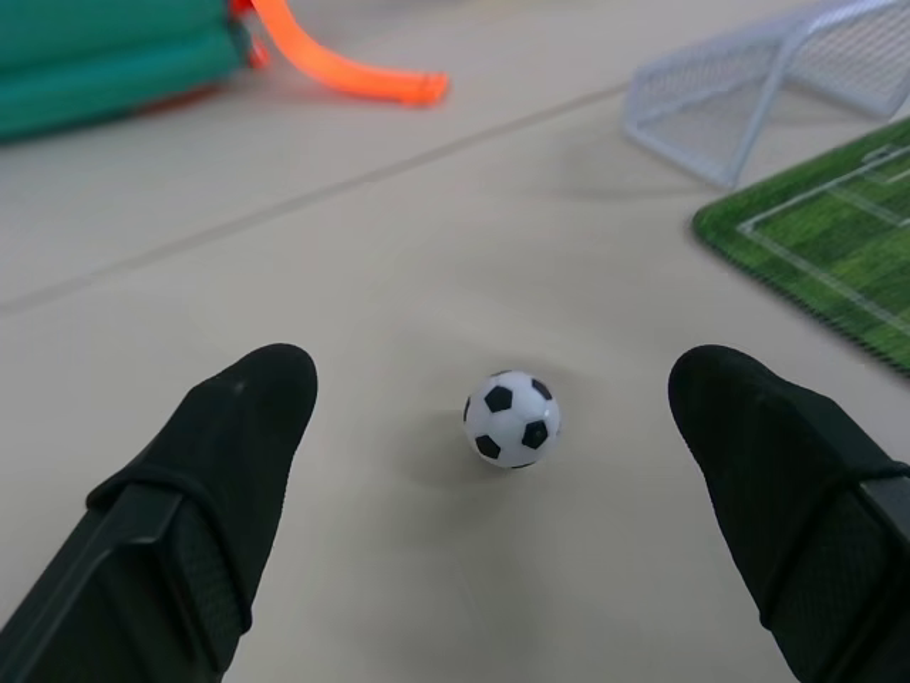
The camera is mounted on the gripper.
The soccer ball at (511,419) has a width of 2.3 centimeters.
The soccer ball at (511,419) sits 13.3 centimeters from the camera.
